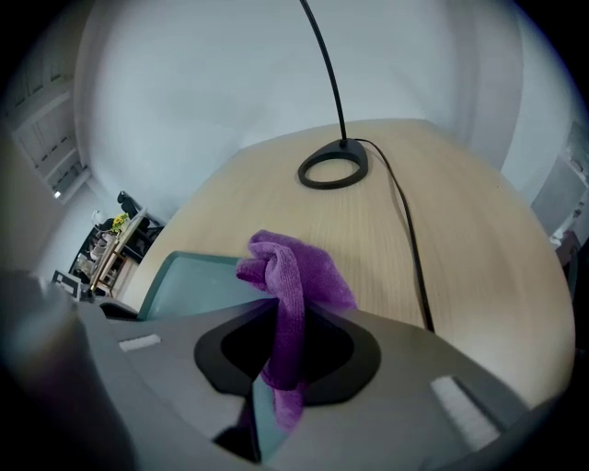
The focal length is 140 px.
From pixel x=215, y=123, how far is pixel x=363, y=170 (centimeters)?

about 79.3 centimetres

I'm trying to tell which is farther from the camera, pixel x=326, y=209 or pixel x=277, y=318.

pixel x=326, y=209

depth of pixel x=409, y=187
Use centimeters.

about 17.7 centimetres

Quick one: depth of pixel x=178, y=237 (centimeters)?

about 29.8 centimetres

Of pixel x=215, y=123 and pixel x=322, y=224, which is a longer way from the camera?

pixel x=215, y=123

Please tell me the depth of pixel x=363, y=170 as seen from the camera. Use centimeters.

about 22.2 centimetres

